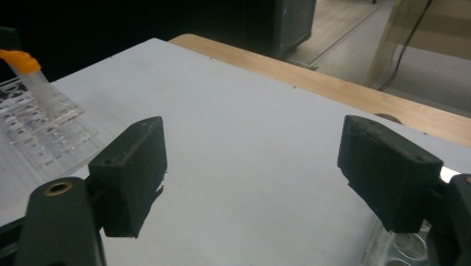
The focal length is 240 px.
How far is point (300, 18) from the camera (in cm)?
174.8
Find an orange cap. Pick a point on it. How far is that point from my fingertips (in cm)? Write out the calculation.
Where the fingertips would meet: pixel (254, 147), depth ~ 11.2 cm
Orange cap: pixel (18, 58), depth ~ 28.8 cm
Ahead = object depth - fingertip depth = 28.8 - 11.2 = 17.6 cm
Right of the fingertips ~ -26.9 cm
Down from the fingertips ~ -9.6 cm
Straight-line distance = sqrt(ahead**2 + right**2 + down**2) = sqrt(17.6**2 + (-26.9)**2 + (-9.6)**2) = 33.5 cm
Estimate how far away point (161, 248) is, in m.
0.235
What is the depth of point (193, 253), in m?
0.231
